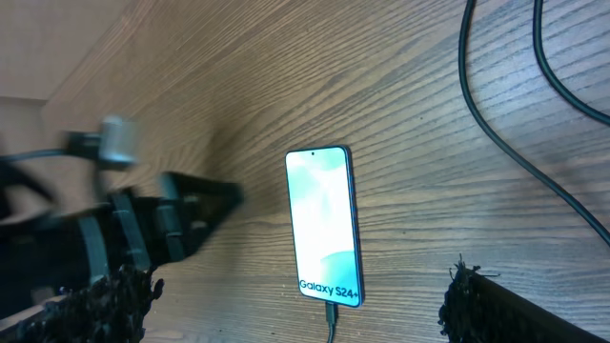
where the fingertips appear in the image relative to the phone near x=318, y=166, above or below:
below
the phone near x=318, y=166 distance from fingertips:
218 mm
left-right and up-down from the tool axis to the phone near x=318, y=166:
15 mm to the right, then 54 mm down
